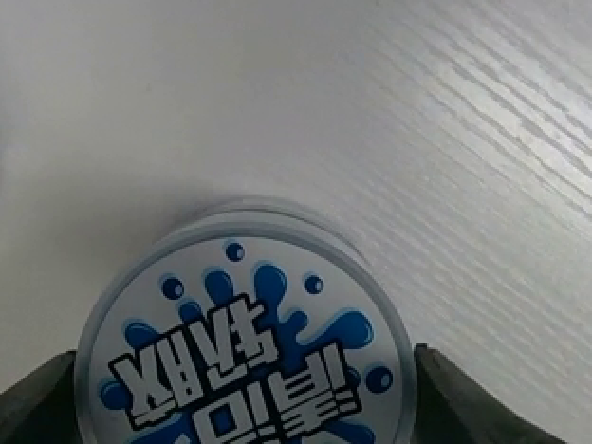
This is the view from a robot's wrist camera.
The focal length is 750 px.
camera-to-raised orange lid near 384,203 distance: Not in this picture
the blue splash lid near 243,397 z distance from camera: 13.5 centimeters
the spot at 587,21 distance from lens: 20.2 centimeters
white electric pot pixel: Not found
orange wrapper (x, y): Orange wrapper not found
